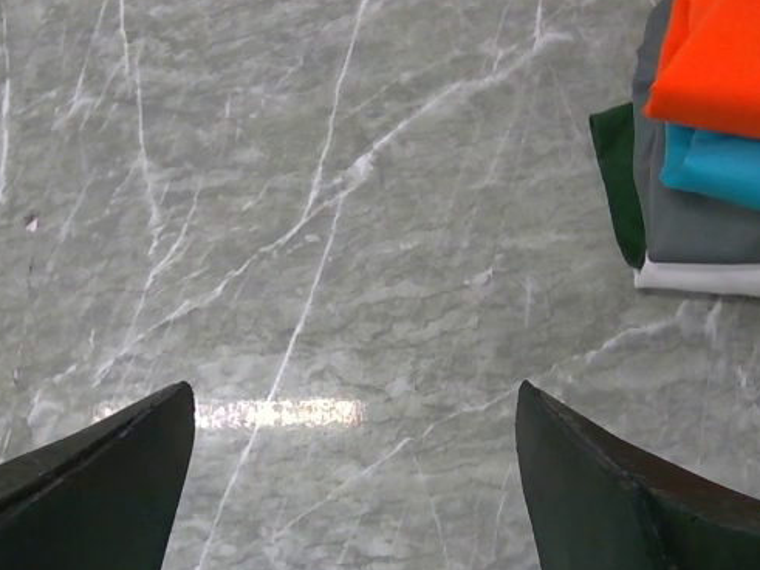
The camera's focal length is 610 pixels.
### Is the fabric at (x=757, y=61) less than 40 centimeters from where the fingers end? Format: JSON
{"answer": true}

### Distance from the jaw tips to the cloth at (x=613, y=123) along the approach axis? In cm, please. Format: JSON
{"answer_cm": 22.6}

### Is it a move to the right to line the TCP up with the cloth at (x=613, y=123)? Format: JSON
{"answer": true}

